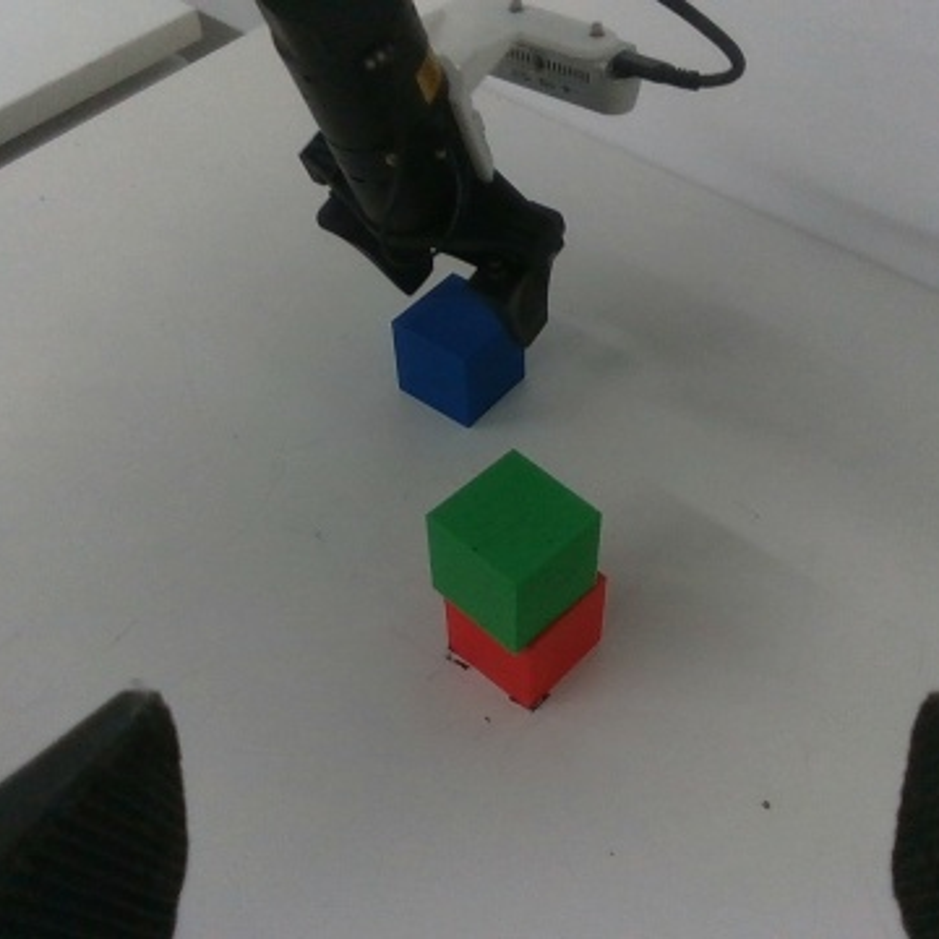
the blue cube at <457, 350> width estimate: 6.4 cm.
